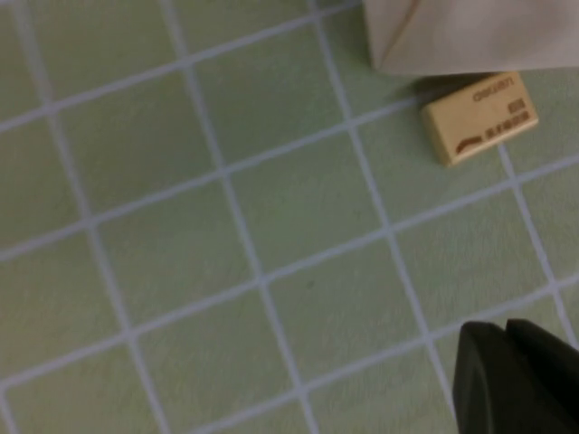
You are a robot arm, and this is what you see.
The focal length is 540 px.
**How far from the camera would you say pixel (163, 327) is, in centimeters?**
21.0 centimeters

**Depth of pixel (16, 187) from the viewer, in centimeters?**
21.0 centimeters

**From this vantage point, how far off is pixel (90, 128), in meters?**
0.211 meters

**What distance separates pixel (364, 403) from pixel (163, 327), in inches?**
3.3 inches

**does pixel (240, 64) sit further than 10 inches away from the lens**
No

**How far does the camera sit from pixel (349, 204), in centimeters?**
21.4 centimeters

